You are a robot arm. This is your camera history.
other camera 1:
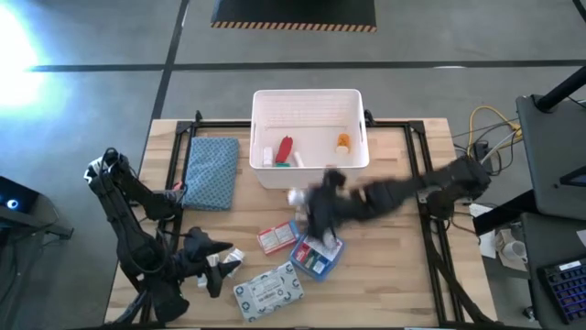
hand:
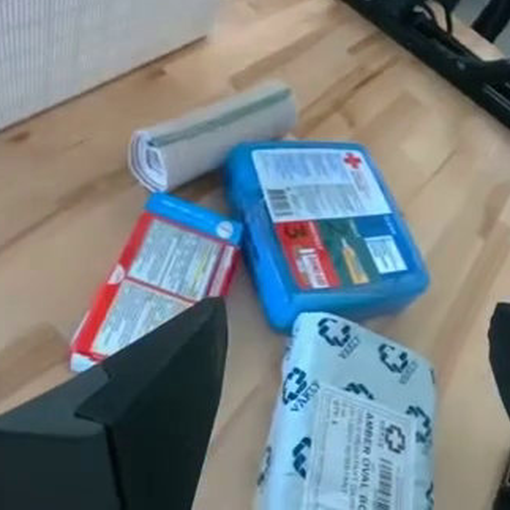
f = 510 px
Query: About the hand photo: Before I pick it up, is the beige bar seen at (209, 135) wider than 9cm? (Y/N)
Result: N.
